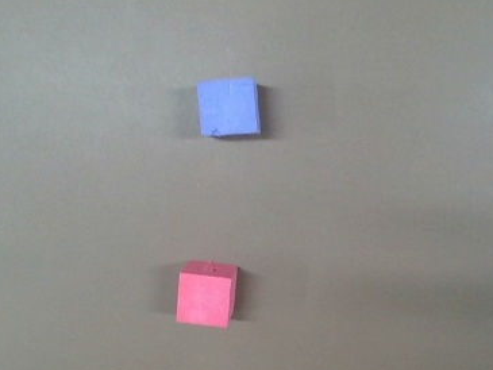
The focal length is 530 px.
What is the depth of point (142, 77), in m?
0.621
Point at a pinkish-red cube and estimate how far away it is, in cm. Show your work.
Position in the image: (208, 295)
Opposite edges: (202, 326), (210, 261)
Apparent size = √((210 - 202)² + (326 - 261)²) = 65 px
Physical size ≈ 7.8 cm
Distance from the camera = focal length · physical size / apparent size = 530 · 7.8 / 65 = 63.6 cm
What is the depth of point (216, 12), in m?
0.608
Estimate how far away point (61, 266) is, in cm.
65.7
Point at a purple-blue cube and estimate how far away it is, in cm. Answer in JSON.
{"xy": [228, 108], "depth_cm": 56.8}
